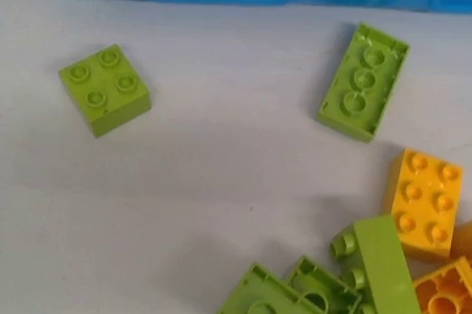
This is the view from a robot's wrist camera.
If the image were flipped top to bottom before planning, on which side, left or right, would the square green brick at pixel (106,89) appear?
left
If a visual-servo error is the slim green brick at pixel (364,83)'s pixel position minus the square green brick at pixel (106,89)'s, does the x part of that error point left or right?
right
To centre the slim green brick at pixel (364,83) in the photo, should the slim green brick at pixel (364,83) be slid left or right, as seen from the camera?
left
